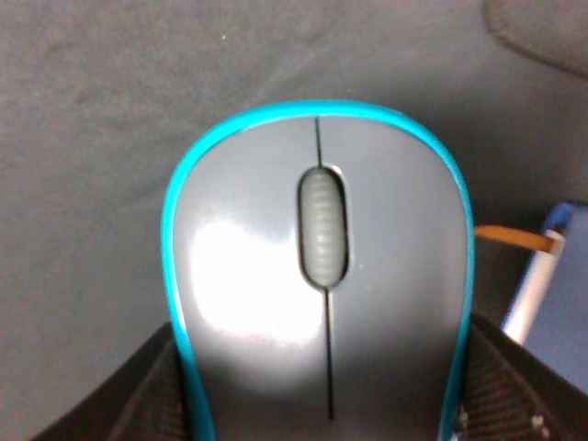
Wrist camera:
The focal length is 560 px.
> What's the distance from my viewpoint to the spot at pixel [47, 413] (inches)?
9.8 in, roughly.
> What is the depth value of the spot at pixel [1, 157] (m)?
Close to 0.208 m.
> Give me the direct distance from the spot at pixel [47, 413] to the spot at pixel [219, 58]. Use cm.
Best guess: 17.2 cm.
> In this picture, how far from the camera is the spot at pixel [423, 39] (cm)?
Approximately 21.0 cm.
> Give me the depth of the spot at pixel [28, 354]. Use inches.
Looks like 9.4 in.
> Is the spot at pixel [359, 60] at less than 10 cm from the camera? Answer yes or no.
no
